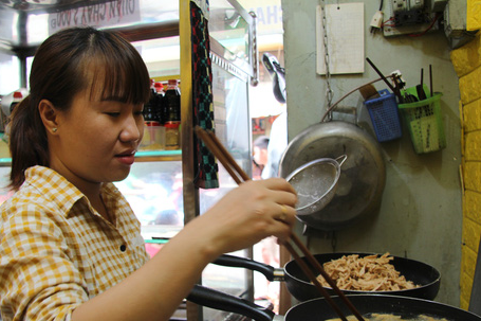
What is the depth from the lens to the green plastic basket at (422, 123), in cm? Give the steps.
Opposite edges: (414, 86), (421, 154)
True span parallel to the image plane ≈ 36.9 cm
Span in the image = √((421 - 414)² + (154 - 86)²) = 68 px
Focal length ≈ 400 px
Distance from the camera = focal length × true span / span in the image = 400 × 36.9 / 68 = 217.1 cm
